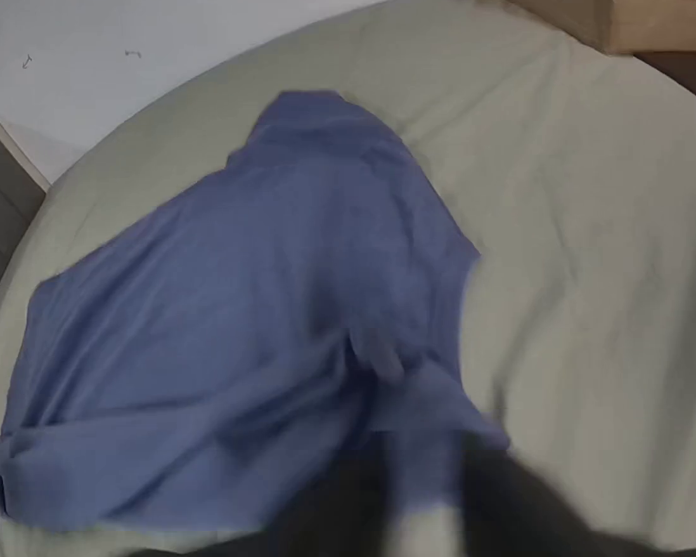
> is the camera less than 8 centimeters away from point (476, 331)
no
> Looking at this photo, would you say point (617, 53) is nearer to the camera than point (479, 273)?
no
> Distance of point (239, 107) from the lens?
about 54.3 centimeters
> Check: point (309, 182) nearer than 70 centimeters to camera?
yes
